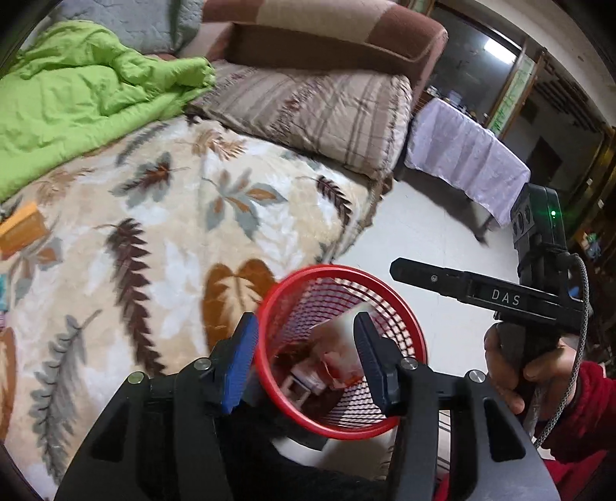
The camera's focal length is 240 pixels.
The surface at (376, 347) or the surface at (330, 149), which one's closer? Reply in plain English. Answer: That would be the surface at (376, 347).
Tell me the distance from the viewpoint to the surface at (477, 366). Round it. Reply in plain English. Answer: Roughly 77 cm.
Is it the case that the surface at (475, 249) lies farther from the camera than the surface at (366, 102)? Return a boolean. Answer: true
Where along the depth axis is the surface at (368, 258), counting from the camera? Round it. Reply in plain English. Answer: Around 101 cm.
